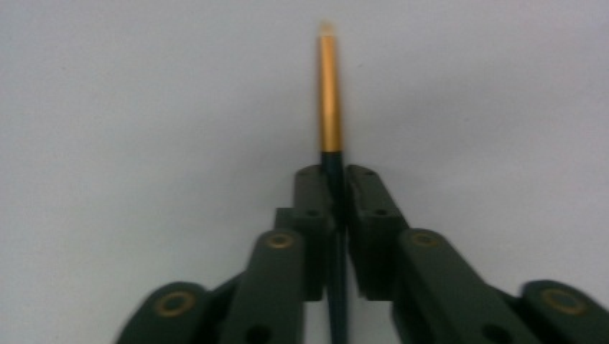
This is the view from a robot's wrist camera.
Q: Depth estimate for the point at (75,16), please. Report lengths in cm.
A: Roughly 10.0 cm.
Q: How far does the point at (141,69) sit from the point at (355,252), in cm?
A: Roughly 9.1 cm.
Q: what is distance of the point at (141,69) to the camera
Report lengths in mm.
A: Roughly 104 mm.
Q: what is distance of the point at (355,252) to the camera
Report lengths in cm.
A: Roughly 8.3 cm.
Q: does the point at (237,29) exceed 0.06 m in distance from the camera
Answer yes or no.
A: Yes.
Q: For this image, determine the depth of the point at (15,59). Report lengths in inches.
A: Roughly 4.0 in.
